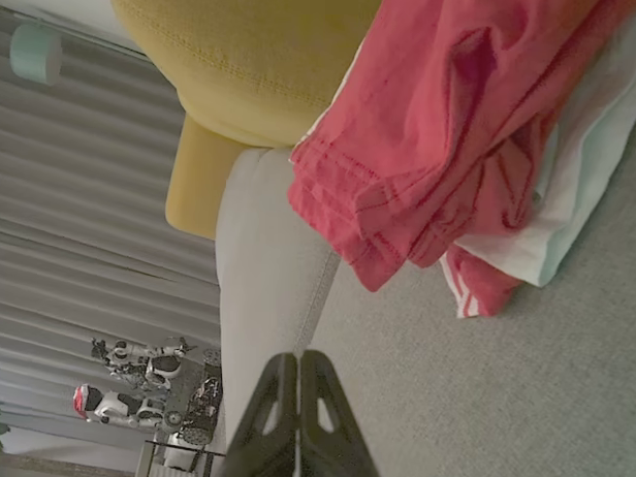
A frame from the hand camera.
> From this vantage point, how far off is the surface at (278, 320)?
Somewhere near 0.72 m.
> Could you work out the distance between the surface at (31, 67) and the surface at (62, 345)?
Roughly 1.96 m.
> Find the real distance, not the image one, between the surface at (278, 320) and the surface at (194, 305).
I get 3.35 m.
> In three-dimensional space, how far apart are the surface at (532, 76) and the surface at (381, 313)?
They're about 0.18 m apart.
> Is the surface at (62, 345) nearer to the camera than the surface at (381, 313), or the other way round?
The closer one is the surface at (381, 313).
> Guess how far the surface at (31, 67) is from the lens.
Approximately 3.04 m.
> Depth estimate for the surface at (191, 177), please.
I'd say 2.95 m.
